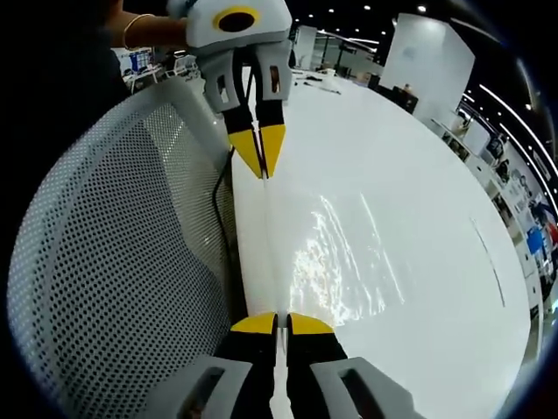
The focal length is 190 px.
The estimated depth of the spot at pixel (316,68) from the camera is 432.6 cm.
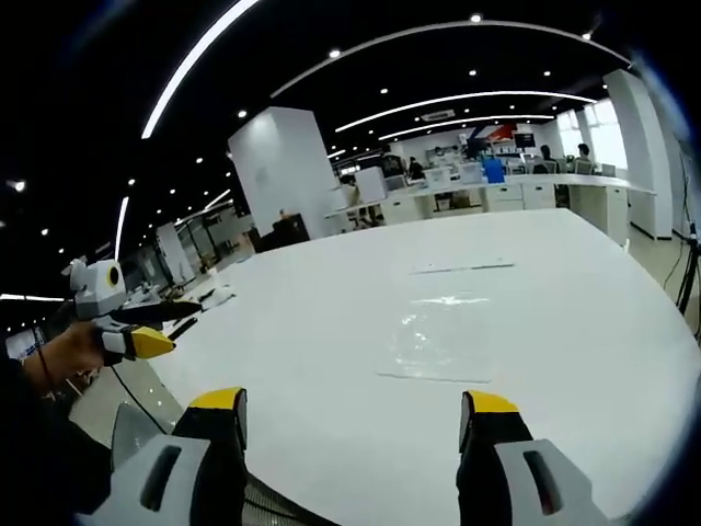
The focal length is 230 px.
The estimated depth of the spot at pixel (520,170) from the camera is 321.6 cm.
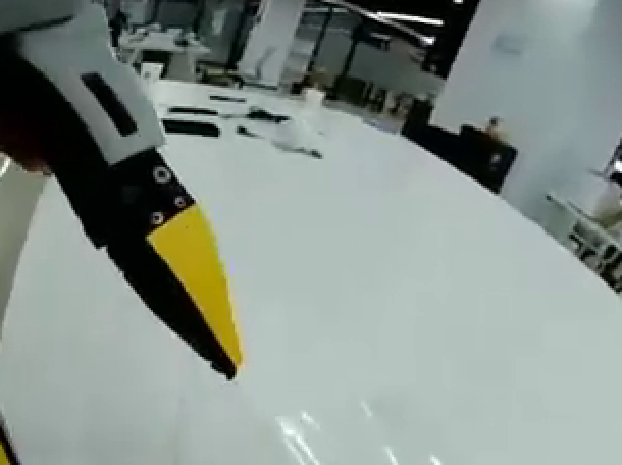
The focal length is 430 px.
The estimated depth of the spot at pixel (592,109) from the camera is 250.8 cm.
